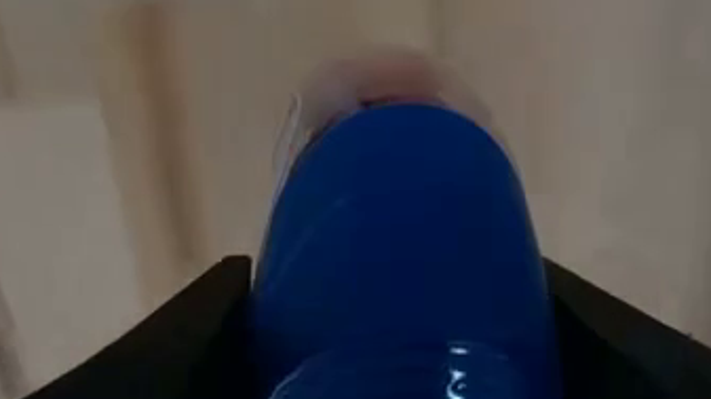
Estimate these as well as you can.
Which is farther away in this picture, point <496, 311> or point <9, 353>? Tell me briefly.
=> Point <9, 353> is deeper.
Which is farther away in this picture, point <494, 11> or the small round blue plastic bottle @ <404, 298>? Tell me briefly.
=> Point <494, 11> is deeper.
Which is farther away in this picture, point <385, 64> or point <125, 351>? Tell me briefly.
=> Point <385, 64> is deeper.
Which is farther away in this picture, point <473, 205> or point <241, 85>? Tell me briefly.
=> Point <241, 85> is deeper.
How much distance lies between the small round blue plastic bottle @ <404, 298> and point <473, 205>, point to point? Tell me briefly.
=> I get 16 millimeters.
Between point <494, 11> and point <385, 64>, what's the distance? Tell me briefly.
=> Straight line: 35 millimeters.
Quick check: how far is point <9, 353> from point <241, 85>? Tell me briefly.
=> I get 118 millimeters.
